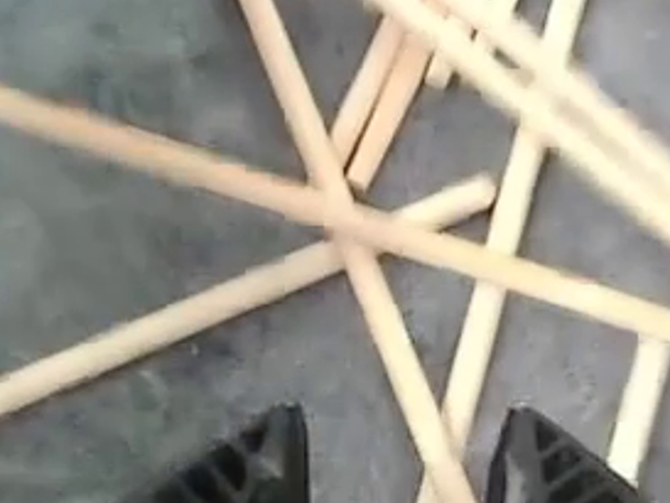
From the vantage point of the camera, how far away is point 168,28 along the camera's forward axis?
0.207 m

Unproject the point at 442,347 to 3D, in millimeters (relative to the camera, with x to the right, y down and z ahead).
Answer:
(19, 17, 194)

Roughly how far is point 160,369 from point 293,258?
3.0cm

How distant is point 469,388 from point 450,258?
0.92 inches

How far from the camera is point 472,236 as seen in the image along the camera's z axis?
19.9cm

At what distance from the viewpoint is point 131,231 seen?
19.7 centimetres

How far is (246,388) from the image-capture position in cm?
19.1

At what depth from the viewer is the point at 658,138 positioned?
20.4cm

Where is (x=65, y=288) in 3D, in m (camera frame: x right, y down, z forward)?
(-0.047, 0.006, 0.194)

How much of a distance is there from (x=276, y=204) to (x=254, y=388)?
0.108ft

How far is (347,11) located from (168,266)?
0.192ft

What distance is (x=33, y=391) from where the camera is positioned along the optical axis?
18.8 centimetres

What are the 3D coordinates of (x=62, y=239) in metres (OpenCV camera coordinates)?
(-0.048, -0.002, 0.196)

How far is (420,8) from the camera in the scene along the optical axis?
0.203 m

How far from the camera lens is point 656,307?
0.196 meters

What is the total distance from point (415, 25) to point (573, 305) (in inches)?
2.30

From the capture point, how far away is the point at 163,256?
19.6 cm
